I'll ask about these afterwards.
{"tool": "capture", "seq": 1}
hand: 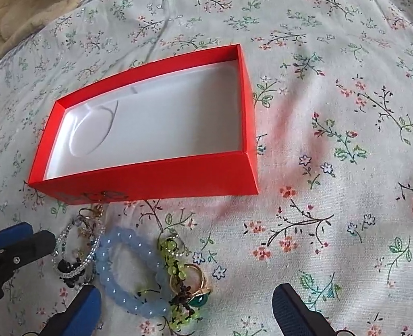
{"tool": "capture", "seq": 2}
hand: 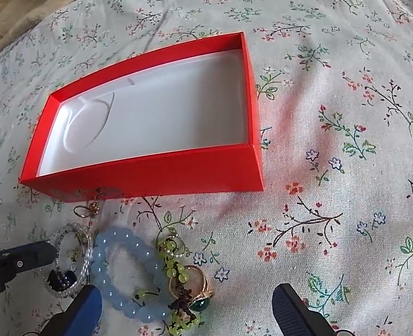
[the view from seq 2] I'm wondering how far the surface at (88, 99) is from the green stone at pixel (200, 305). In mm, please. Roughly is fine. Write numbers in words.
one hundred eighty-nine millimetres
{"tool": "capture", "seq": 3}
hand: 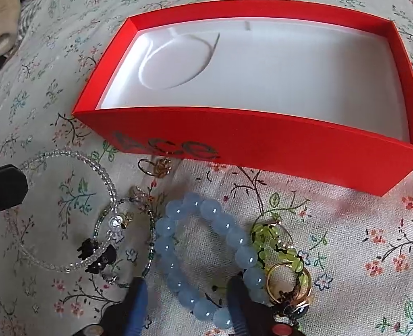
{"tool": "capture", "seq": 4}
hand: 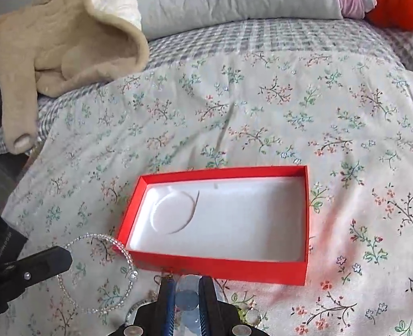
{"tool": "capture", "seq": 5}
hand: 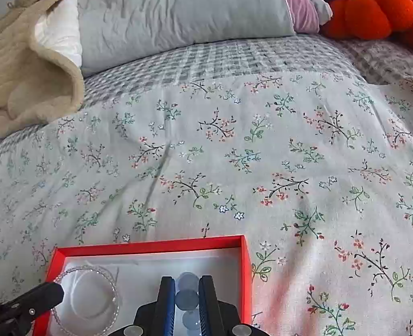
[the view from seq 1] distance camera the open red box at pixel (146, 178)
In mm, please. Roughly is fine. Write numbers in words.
one hundred fifty-four millimetres
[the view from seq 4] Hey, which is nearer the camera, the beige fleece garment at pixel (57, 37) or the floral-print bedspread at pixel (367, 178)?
the floral-print bedspread
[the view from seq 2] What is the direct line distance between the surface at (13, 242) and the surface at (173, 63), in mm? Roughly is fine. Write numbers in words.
two hundred fifty-one millimetres
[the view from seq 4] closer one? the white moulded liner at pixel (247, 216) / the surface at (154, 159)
the white moulded liner at pixel (247, 216)
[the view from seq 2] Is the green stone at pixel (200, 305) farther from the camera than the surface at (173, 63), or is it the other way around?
the surface at (173, 63)
